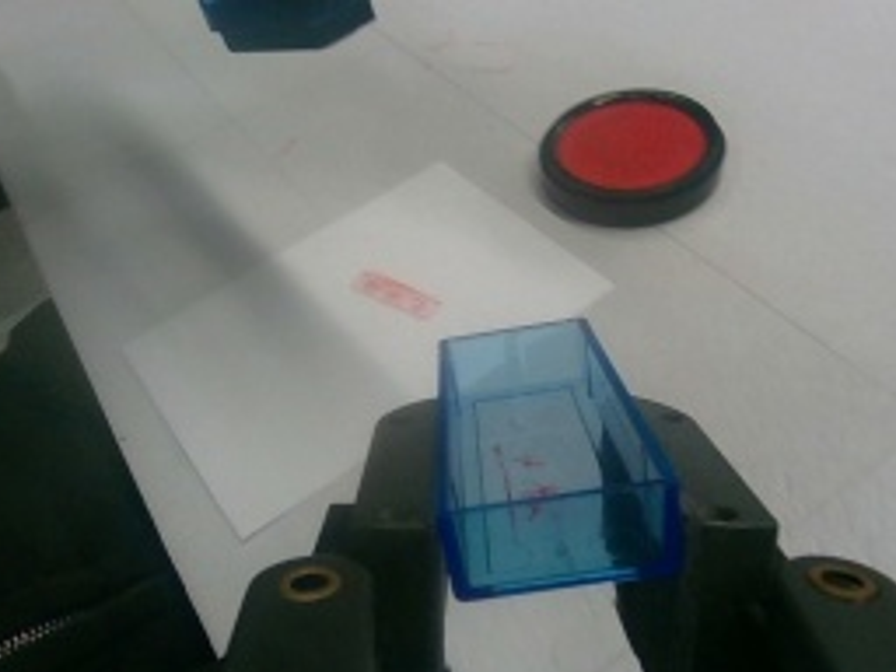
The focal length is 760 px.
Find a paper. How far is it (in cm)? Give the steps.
Position in the image: (285, 362)
Endpoints: (183, 443), (523, 222)
Apparent size = √((523 − 183)² + (443 − 222)²) = 406 px
Actual size ≈ 14.7 cm
Depth = focal length × actual size / apparent size = 760 × 14.7 / 406 = 27.5 cm
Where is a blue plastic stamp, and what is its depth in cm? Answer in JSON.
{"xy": [558, 505], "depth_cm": 7.8}
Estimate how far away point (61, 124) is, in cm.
37.9
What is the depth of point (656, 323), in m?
0.251
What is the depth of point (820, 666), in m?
0.061
